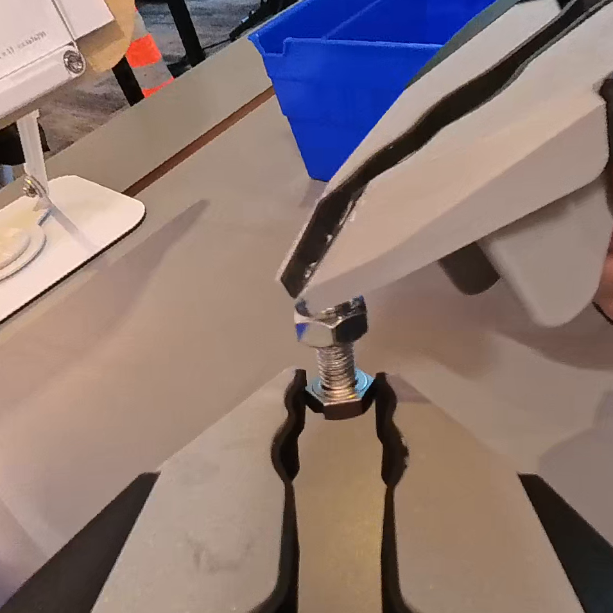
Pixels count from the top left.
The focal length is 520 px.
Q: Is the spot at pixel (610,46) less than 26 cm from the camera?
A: yes
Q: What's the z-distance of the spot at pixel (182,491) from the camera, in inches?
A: ~3.4 in
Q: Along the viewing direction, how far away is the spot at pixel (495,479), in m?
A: ~0.086 m
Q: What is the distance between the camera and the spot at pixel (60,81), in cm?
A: ~37.4 cm
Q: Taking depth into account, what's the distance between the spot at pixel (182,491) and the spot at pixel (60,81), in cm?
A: ~35.4 cm
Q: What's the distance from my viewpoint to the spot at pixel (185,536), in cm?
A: ~7.6 cm
